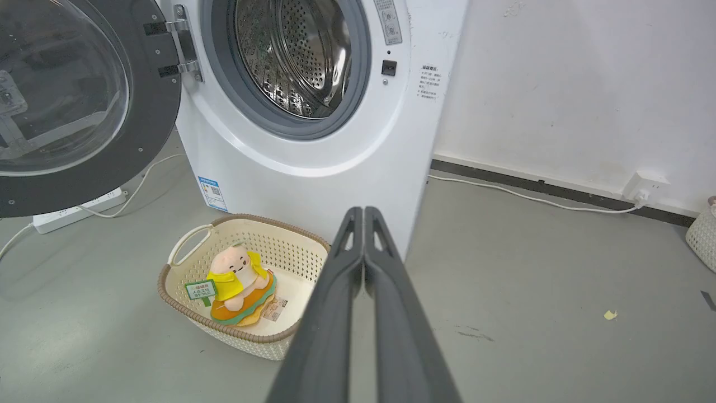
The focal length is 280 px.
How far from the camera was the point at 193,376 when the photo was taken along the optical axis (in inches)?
19.67

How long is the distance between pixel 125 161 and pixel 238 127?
8.93 inches

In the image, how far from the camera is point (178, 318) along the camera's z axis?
585 millimetres

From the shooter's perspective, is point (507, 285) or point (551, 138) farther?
point (551, 138)

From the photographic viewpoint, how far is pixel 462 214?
90.2 cm

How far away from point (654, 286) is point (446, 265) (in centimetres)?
56.3

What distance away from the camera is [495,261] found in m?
0.76

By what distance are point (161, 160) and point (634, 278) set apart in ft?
5.30

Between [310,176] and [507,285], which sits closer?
[310,176]

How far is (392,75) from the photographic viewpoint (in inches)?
17.23

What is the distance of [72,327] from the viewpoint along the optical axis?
1.827 ft

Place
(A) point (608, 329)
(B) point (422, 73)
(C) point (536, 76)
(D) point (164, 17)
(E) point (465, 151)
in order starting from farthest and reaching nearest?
1. (E) point (465, 151)
2. (C) point (536, 76)
3. (A) point (608, 329)
4. (D) point (164, 17)
5. (B) point (422, 73)

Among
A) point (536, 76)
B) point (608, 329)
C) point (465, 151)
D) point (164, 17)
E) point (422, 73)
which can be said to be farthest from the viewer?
point (465, 151)

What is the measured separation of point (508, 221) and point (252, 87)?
84.1 centimetres

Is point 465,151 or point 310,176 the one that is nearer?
point 310,176

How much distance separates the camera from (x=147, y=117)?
1.710 ft

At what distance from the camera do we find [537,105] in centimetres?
84.0

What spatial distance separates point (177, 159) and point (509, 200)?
127.8 centimetres

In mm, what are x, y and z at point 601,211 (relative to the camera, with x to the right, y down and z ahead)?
(848, 48, 923)

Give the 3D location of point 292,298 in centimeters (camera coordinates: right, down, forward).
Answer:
(-14.8, 23.2, 63.1)

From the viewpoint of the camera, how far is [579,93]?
783mm

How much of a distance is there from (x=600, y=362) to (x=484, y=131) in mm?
704

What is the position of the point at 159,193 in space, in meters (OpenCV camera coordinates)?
(-0.671, -0.012, 0.917)
